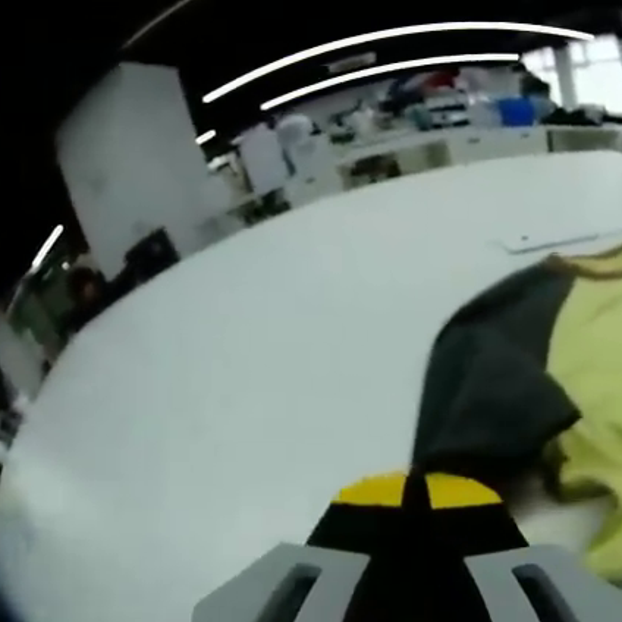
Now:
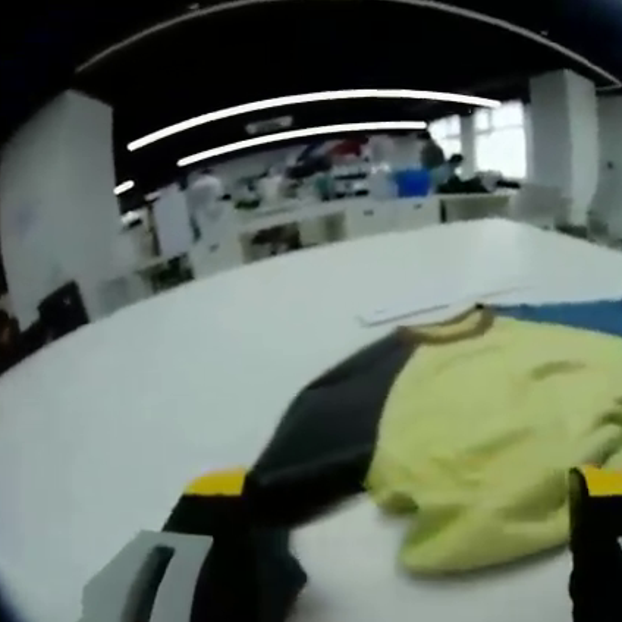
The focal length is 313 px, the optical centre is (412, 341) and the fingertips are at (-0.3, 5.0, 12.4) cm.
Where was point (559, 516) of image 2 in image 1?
out of view
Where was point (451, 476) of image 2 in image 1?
out of view
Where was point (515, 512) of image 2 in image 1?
out of view
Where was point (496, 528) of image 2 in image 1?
out of view
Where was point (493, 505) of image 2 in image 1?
out of view
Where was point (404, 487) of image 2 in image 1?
[587, 464]
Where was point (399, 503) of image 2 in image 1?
[584, 484]
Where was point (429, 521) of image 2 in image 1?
out of view
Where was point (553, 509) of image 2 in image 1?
out of view
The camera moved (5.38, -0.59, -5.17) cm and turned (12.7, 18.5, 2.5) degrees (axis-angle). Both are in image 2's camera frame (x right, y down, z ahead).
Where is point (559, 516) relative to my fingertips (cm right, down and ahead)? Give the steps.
In image 1: out of view, so can't triangulate
Depth by eye ≈ 15.8 cm
Right of the camera ≈ 9.3 cm
Down from the camera ≈ 11.0 cm
Offset = (right, down, depth) - fingertips = (9.3, 11.0, 15.8) - (-0.3, 5.0, 12.4) = (9.6, 6.0, 3.4) cm
Would closing now pinch that exact spot? no
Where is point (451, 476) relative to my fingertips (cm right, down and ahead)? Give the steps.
In image 1: out of view, so can't triangulate
Depth by eye ≈ 20.2 cm
Right of the camera ≈ 2.7 cm
Down from the camera ≈ 9.3 cm
Offset = (right, down, depth) - fingertips = (2.7, 9.3, 20.2) - (-0.3, 5.0, 12.4) = (3.0, 4.3, 7.8) cm
Would closing now pinch that exact spot? no
